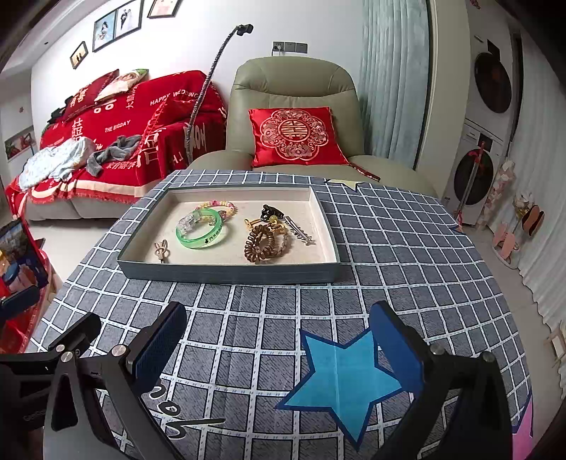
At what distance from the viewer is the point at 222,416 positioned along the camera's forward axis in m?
0.140

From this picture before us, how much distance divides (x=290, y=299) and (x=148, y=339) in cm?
19.1

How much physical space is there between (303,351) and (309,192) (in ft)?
0.978

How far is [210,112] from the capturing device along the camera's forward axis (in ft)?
4.135

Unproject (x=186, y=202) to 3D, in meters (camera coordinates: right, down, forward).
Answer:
(-0.183, -0.078, 0.408)

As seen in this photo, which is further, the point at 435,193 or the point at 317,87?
the point at 317,87

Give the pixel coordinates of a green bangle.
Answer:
[201,230]

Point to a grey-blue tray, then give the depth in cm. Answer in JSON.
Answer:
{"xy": [226, 274], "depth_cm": 24.7}

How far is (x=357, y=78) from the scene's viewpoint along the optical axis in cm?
126.0

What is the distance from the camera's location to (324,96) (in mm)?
1017

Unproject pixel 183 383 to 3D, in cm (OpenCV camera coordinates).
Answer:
(-8.9, 13.4, 16.1)

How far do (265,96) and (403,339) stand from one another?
49.63 inches

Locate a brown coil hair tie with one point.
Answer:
(260, 244)

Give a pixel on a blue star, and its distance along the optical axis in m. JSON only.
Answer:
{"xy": [340, 382], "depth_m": 0.169}

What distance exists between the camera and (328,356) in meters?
0.191

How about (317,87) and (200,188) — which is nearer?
(200,188)

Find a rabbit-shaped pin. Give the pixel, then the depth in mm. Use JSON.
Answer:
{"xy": [162, 249], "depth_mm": 296}

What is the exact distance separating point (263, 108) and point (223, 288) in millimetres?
1028

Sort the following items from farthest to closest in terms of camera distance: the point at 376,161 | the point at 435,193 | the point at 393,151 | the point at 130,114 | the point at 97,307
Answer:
the point at 130,114, the point at 393,151, the point at 376,161, the point at 435,193, the point at 97,307

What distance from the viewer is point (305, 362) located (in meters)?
0.187

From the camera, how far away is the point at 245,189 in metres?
0.404

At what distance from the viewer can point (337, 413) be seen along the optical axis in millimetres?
144

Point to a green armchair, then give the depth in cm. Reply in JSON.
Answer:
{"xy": [294, 99], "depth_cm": 101.1}
